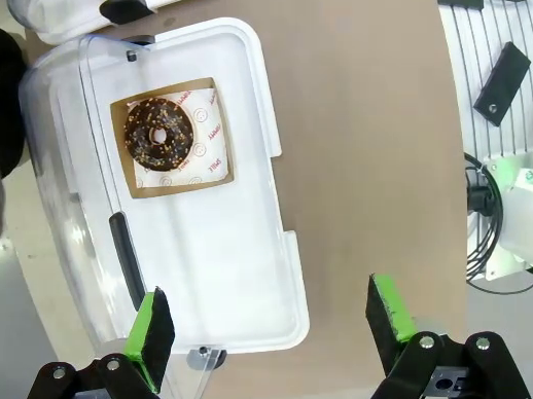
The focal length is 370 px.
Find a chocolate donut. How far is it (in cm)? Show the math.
Position in the image: (157, 150)
Edge pixels: (158, 98), (158, 171)
Size in pixels = 171 − 98 = 73 px
Real size ≈ 9.4 cm
Depth = focal length × real size / size in pixels = 370 × 9.4 / 73 = 47.6 cm
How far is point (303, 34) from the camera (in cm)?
43.6
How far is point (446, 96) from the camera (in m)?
0.425
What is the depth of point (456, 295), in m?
0.481
